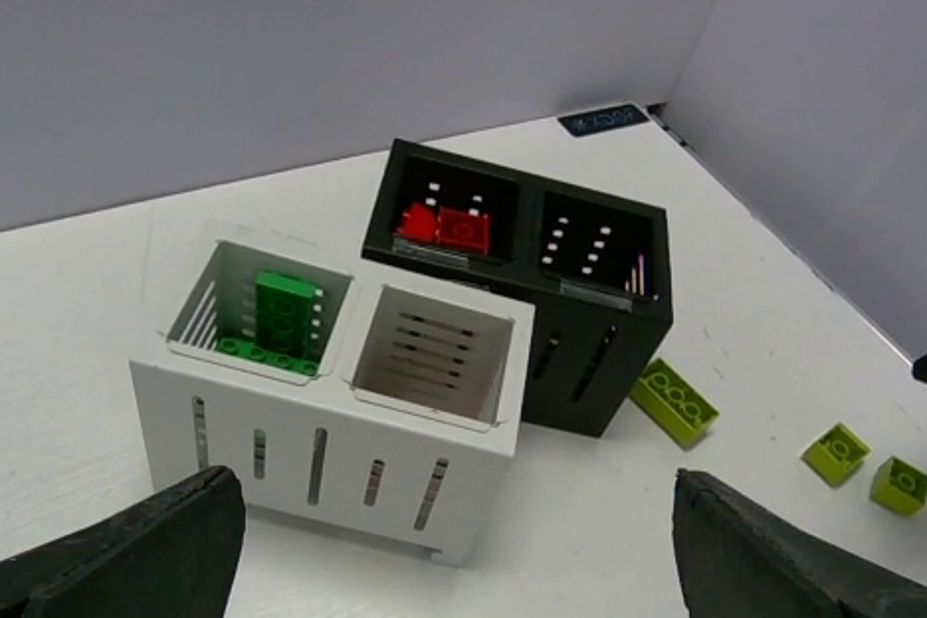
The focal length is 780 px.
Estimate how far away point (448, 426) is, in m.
0.382
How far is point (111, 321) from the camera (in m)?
0.528
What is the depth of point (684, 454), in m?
0.574
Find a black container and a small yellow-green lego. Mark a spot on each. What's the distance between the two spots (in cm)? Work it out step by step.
Black container: pixel (573, 252), depth ≈ 55.2 cm
Small yellow-green lego: pixel (838, 452), depth ≈ 58.9 cm
Difference across the image ≈ 25.2 cm
Depth difference = 58.9 − 55.2 = 3.7 cm
Total distance = √(difference across the image² + depth difference²) = √(25.2² + 3.7²) = 25.5 cm
